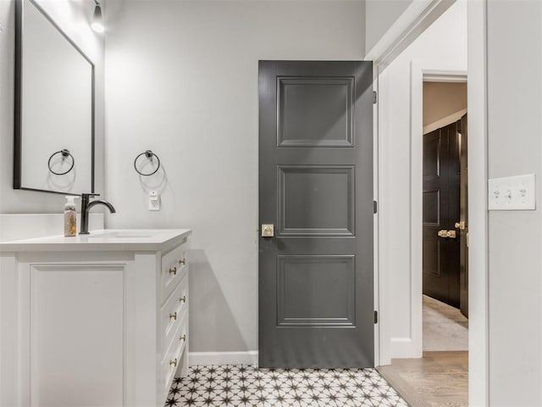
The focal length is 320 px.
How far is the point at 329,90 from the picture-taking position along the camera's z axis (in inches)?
84.7

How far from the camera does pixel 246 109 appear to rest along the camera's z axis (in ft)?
7.43

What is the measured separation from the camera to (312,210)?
7.11 ft

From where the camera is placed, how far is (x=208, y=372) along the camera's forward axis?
2148 mm

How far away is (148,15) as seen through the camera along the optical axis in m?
2.22

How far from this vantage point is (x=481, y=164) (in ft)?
3.95

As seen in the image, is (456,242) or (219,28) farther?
(456,242)

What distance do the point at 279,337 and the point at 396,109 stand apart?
180 cm

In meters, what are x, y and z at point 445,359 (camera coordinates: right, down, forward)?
(1.26, 1.13, 2.32)

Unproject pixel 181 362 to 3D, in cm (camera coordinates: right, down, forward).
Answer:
(-58, 104, 209)

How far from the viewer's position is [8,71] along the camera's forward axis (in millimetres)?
1415

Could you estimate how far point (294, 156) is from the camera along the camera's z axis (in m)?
2.15

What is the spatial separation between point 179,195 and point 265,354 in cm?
123

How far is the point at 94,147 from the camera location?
2.07 meters

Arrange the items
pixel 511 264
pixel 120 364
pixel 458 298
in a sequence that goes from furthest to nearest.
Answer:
pixel 458 298 → pixel 120 364 → pixel 511 264

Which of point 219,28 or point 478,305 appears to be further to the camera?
point 219,28

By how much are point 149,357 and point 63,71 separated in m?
1.57

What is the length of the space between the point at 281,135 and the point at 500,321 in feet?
5.04

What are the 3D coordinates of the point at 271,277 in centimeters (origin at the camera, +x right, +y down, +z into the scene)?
(0, 50, 215)

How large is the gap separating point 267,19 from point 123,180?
4.97 feet

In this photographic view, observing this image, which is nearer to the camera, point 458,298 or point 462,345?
point 462,345

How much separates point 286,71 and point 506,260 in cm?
165

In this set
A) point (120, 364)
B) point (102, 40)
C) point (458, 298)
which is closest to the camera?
point (120, 364)
